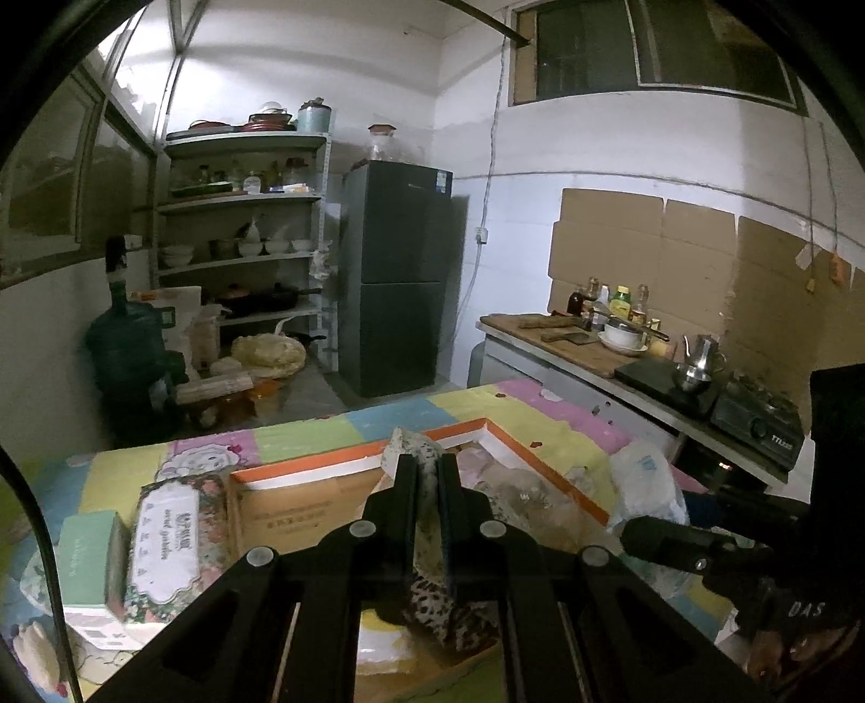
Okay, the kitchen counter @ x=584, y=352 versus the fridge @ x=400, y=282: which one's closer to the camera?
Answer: kitchen counter
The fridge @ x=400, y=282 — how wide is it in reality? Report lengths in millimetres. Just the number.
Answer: 712
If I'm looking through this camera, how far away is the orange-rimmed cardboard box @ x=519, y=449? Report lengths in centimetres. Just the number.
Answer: 35.4
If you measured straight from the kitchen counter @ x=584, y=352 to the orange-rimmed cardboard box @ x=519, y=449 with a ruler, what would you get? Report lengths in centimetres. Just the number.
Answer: 78.0
